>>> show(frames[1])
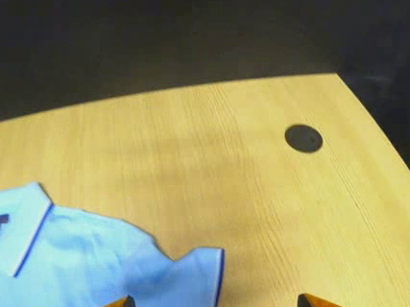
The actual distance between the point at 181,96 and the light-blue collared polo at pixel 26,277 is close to 348 mm.
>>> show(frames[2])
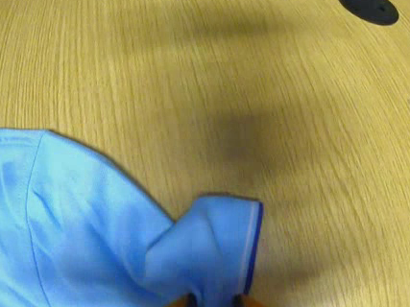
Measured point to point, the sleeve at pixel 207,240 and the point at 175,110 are 79 mm apart.
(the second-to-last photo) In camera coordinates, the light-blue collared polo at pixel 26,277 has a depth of 252 mm.
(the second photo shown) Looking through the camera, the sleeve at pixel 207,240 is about 136 mm away.
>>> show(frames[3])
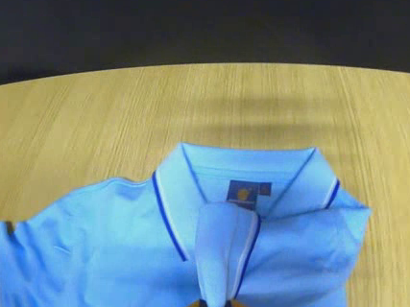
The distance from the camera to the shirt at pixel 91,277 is 239 mm.
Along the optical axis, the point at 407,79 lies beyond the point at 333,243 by 126 mm.
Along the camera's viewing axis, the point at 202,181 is 288 mm out.
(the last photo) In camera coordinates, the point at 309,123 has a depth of 321 mm.
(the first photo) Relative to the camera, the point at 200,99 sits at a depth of 452 mm.
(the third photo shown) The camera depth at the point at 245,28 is 327 mm.
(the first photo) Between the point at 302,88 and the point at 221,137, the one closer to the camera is the point at 221,137.
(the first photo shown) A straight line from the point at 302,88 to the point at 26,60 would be 417 mm long.
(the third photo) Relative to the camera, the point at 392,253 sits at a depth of 220 mm.
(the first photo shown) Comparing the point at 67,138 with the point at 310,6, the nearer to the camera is the point at 310,6.
